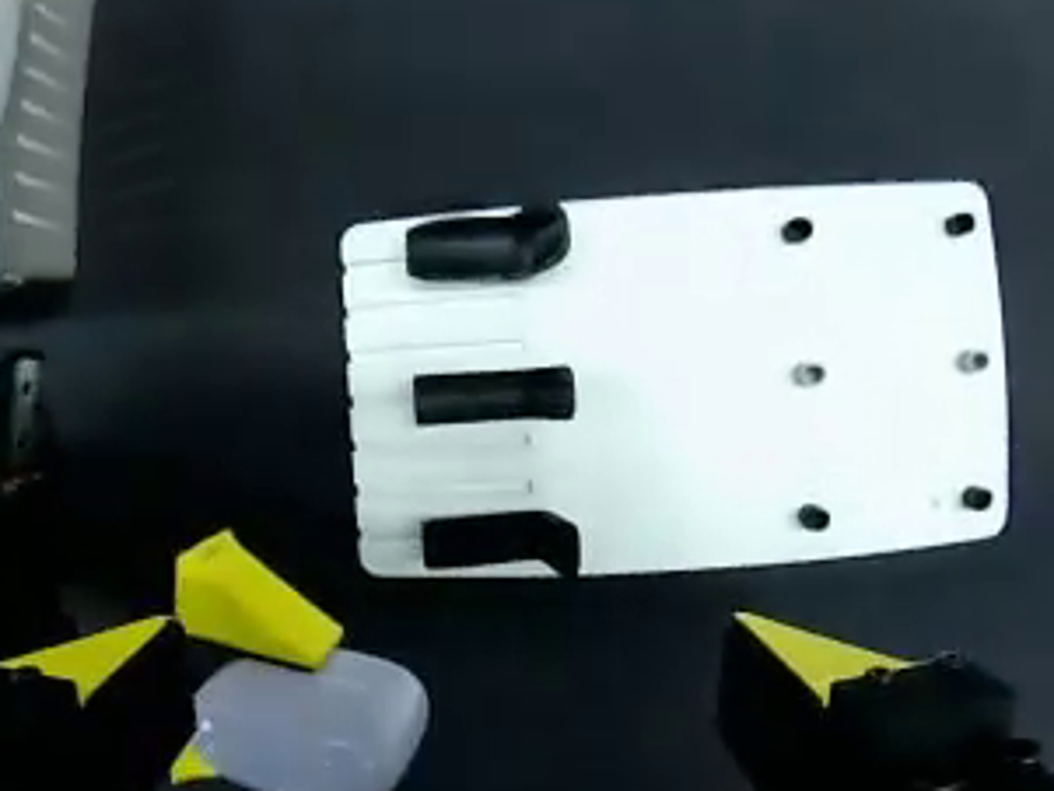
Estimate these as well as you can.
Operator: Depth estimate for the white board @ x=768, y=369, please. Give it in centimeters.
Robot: It's roughly 29 centimeters from the lens.
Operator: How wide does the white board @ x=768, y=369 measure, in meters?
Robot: About 0.16 meters, judging by the image.
